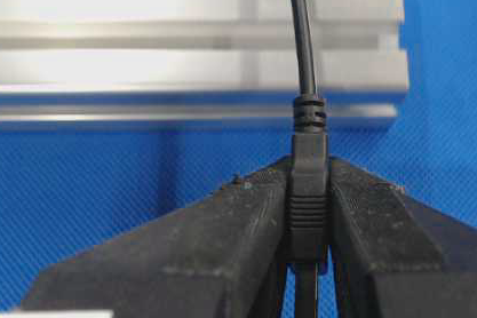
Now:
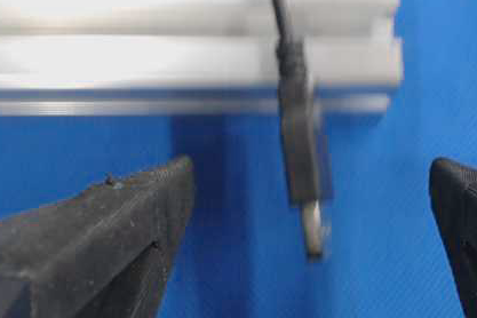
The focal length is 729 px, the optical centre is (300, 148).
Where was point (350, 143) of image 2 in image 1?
[361, 154]
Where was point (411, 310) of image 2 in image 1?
hidden
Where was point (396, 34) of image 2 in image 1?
[402, 46]
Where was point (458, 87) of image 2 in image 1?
[463, 100]
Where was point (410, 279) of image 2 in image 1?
hidden
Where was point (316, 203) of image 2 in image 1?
moved
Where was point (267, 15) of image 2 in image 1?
[279, 31]
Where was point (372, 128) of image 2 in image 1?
[382, 140]
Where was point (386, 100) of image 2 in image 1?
[394, 110]
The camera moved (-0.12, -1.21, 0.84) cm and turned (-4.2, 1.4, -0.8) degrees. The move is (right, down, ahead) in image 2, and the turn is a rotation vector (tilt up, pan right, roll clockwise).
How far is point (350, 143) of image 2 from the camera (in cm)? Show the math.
Same point in image 1: (361, 154)
Lens distortion: small
Corrected for the turn = (361, 154) rotated by (4.2, -1.4, 0.8) degrees = (343, 101)
Shift in y = 101 − 143 = -42 px
Pixels from centre = 101 − 148 = -47 px
Depth = (focal length × move down − pixels from centre × move ahead) ÷ shift = (729 × (-1.21) − (-47) × 0.84) ÷ (-42) = (-882.09 − (-39.48)) ÷ (-42) = -842.61 ÷ (-42) = 20.1 cm
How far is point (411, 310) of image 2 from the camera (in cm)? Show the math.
Same point in image 1: hidden, so can't triangulate
Depth ≈ 19.0 cm
